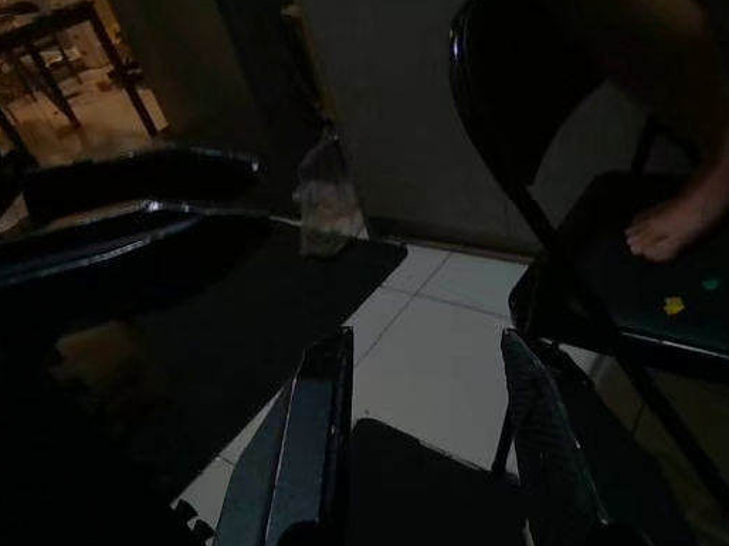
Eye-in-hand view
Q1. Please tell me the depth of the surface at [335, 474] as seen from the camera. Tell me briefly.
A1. 3.0 inches.

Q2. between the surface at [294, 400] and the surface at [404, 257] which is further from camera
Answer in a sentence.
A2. That would be the surface at [404, 257].

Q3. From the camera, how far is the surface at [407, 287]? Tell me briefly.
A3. Depth: 52.0 inches.

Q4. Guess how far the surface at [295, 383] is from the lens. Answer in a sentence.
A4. I'd say 3.5 inches.

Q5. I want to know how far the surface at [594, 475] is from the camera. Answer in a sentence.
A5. The surface at [594, 475] sits about 2.9 inches away.

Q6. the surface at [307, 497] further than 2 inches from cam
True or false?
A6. true

